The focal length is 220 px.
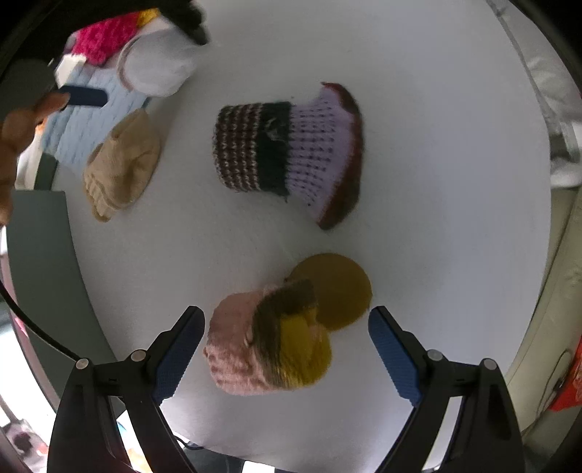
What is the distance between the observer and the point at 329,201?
0.089m

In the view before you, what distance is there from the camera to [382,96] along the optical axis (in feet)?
0.354

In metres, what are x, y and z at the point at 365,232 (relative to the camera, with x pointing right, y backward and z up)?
(0.043, -0.122, 0.010)

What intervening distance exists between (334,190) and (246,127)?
0.141 ft

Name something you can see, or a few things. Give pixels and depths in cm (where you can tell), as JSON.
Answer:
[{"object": "purple striped knit hat", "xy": [291, 148], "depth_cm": 8.1}, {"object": "sofa", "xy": [559, 254]}]

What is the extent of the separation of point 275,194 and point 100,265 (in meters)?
0.194

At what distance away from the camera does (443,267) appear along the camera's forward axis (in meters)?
0.115

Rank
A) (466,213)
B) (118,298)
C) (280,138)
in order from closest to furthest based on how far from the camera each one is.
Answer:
(280,138) < (466,213) < (118,298)

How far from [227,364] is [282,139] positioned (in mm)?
102

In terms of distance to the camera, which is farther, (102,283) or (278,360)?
(102,283)

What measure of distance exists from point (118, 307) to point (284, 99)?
233 millimetres

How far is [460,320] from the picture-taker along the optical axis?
0.116 meters

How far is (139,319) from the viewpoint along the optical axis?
16.5 centimetres

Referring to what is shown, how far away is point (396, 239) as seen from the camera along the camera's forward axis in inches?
4.70

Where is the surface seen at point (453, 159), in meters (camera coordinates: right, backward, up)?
(0.103, -0.105, 0.057)

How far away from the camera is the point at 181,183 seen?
0.457 ft

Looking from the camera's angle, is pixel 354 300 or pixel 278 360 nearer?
pixel 278 360

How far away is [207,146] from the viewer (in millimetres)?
132
